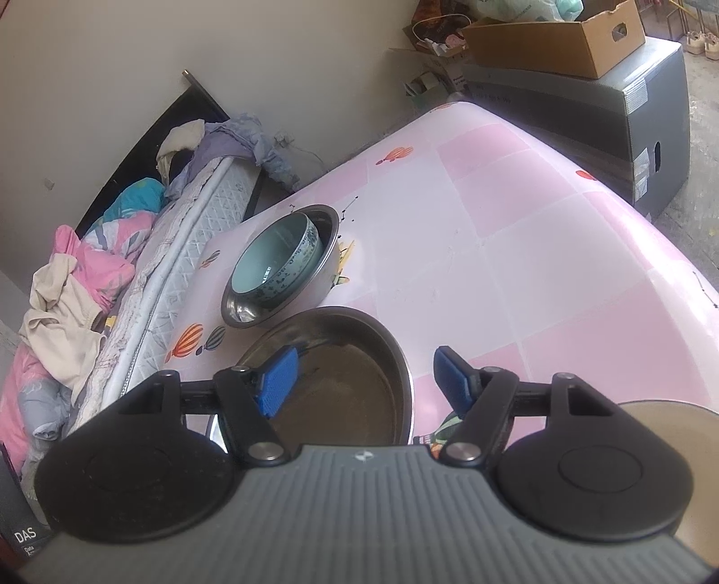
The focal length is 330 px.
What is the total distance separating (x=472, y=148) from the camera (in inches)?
14.41

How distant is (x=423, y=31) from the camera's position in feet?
3.93

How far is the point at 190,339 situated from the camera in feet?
1.48

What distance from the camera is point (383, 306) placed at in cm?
29.3

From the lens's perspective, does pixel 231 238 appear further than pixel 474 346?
Yes

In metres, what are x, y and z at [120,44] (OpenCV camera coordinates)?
(-1.412, -1.328, 1.188)

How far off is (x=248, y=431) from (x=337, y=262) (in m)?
0.29

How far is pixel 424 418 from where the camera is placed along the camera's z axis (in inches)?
8.10

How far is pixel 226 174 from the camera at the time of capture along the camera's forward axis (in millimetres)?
1354

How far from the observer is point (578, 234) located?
0.712 ft

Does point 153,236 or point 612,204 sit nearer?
point 612,204

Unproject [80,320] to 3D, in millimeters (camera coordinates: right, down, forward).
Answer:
(-893, 148, 762)

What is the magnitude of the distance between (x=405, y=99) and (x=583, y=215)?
1.64 meters

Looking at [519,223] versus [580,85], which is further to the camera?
[580,85]

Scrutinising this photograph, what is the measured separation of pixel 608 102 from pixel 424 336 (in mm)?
563

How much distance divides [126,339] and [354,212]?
0.65 metres

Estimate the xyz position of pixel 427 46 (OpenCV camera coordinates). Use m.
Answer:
(0.275, -0.992, 1.200)

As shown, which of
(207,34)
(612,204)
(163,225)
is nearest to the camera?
(612,204)

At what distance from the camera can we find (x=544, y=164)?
0.28m

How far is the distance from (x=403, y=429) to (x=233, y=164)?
1558mm

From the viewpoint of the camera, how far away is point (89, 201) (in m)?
1.81

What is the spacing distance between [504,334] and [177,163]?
1836 millimetres

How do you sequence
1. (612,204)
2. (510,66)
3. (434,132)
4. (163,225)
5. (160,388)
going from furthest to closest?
(163,225), (510,66), (434,132), (612,204), (160,388)
